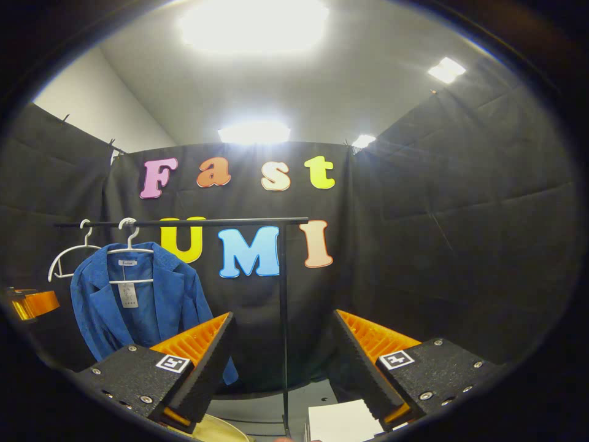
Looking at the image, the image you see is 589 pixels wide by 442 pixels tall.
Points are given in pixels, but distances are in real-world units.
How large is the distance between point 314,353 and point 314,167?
53.94 inches

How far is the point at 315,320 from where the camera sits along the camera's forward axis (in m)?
0.994

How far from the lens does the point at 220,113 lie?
7.592 ft

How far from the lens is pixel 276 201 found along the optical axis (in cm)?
114.9

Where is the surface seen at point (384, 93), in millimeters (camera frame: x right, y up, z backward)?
(1244, 1937, -1879)

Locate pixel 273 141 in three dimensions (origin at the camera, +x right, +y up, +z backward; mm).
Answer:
(-137, 633, -1269)

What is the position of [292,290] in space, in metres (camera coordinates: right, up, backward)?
(-0.005, -0.432, -1.014)

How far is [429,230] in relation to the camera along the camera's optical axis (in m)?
0.626

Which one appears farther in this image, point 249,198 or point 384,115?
point 384,115

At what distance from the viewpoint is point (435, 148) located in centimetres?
60.7

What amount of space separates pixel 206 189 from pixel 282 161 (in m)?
0.526

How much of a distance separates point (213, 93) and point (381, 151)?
7.283 feet

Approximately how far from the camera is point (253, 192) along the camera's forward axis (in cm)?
114.0

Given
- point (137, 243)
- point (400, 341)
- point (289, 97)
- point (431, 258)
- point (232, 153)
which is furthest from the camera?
point (289, 97)

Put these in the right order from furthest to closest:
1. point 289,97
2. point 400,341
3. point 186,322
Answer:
point 289,97 > point 186,322 > point 400,341

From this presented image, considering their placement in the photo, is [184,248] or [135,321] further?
[184,248]

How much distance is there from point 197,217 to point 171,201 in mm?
227

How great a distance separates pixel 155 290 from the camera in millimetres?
382

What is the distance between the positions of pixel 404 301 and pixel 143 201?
5.097 feet

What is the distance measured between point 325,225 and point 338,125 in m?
2.477

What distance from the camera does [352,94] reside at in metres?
2.009

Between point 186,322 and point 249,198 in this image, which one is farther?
point 249,198

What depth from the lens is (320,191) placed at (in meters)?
1.212
